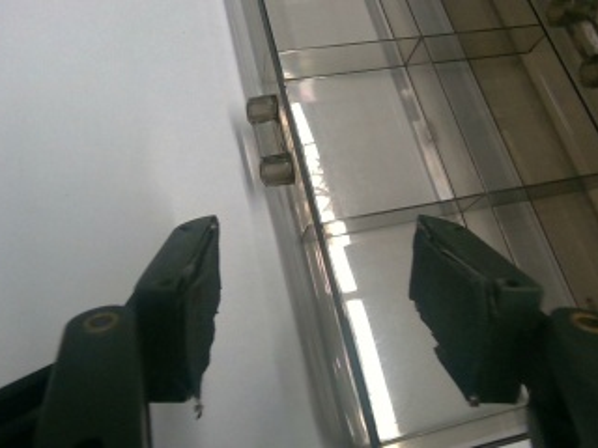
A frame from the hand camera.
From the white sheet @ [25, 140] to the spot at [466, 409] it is 18.8 cm.
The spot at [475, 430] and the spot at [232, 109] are 15.1 cm apart.
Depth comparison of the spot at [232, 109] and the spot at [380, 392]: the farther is the spot at [232, 109].
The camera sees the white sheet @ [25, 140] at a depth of 14.6 cm.
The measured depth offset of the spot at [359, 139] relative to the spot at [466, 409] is 2.7 cm.
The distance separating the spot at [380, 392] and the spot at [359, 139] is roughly 9.9 cm.
